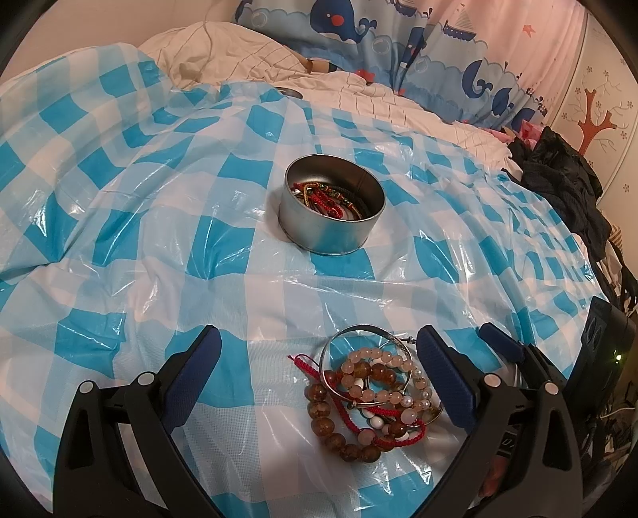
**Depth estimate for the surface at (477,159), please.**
545 millimeters

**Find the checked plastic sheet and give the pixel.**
(160,239)

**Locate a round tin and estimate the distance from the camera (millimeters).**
(333,205), 250 millimeters

